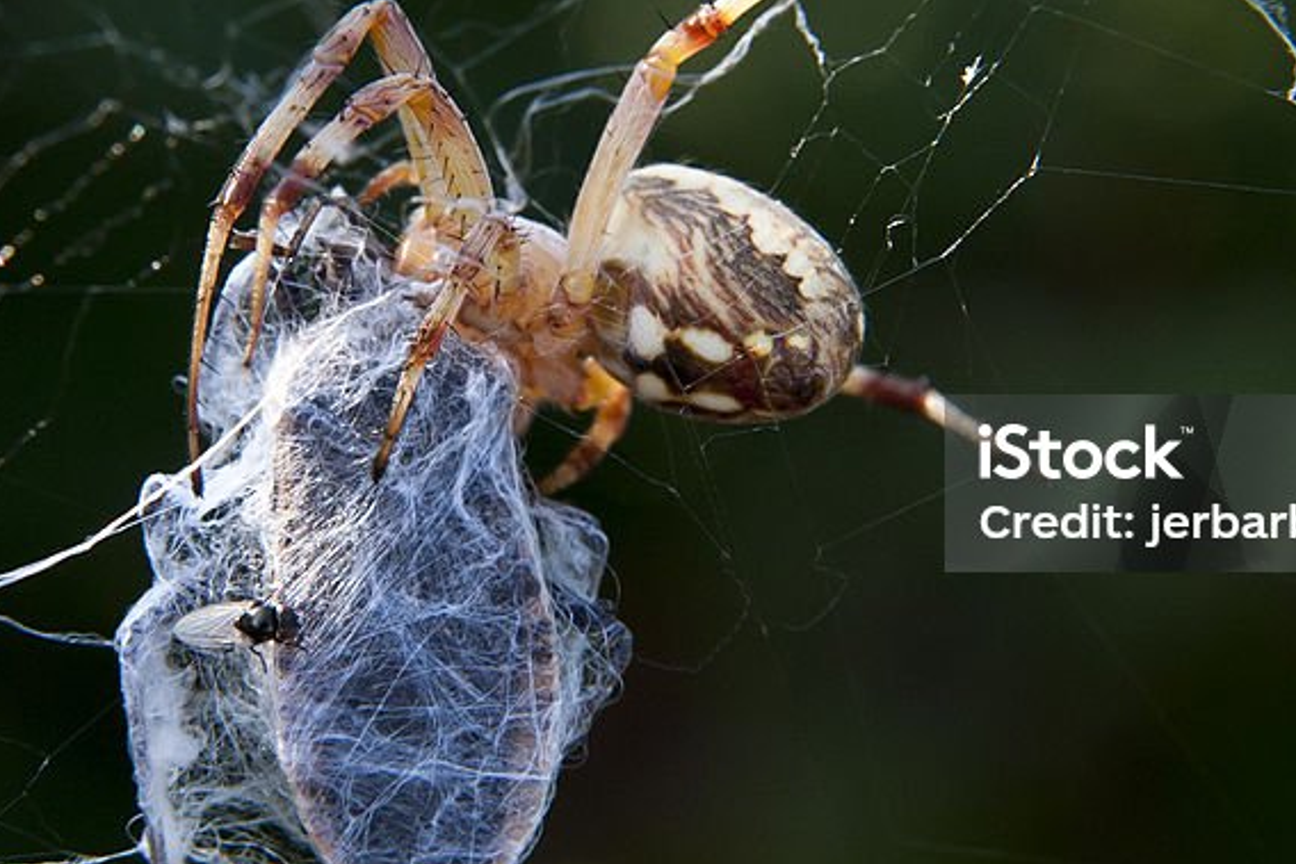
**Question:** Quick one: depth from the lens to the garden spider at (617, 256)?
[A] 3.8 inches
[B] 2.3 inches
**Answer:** B

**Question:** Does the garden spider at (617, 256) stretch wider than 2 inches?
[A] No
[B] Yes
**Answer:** A

